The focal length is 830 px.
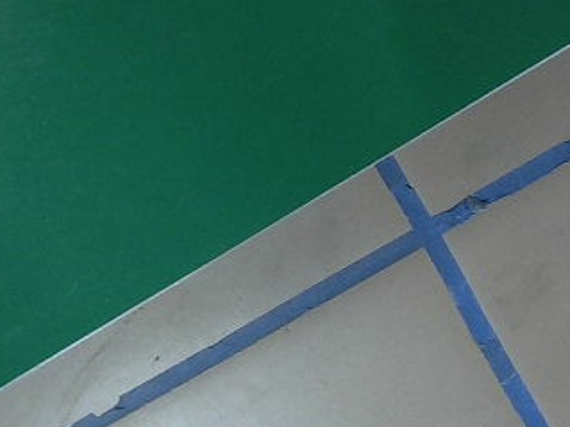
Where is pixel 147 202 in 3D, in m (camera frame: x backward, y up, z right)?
(-0.331, 0.004, -0.055)

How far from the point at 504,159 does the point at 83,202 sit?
19.7 centimetres

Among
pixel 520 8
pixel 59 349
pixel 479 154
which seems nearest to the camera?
pixel 520 8

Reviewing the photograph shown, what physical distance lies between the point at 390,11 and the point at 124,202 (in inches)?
5.00

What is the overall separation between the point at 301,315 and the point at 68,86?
15.8 centimetres

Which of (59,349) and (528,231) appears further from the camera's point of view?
(528,231)

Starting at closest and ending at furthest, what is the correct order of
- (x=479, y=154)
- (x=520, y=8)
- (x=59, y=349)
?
1. (x=520, y=8)
2. (x=59, y=349)
3. (x=479, y=154)

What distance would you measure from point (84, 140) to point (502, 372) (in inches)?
9.05

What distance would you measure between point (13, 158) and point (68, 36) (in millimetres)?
53

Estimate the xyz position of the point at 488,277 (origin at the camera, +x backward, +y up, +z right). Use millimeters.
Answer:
(-404, -31, 99)

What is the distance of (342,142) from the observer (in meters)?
0.322

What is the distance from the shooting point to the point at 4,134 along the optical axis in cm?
33.5

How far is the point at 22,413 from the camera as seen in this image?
42.4cm

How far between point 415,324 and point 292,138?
13.4 centimetres

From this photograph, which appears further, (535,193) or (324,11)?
(535,193)

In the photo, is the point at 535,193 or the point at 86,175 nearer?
the point at 86,175

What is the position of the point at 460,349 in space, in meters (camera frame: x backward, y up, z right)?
(-0.409, -0.068, 0.087)

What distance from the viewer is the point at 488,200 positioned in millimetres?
399

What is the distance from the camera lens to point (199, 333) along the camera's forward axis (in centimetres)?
41.4

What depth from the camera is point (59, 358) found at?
0.418 metres

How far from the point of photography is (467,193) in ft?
1.310

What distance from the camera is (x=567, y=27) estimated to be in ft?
1.024

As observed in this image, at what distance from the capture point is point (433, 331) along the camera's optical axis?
0.408 metres
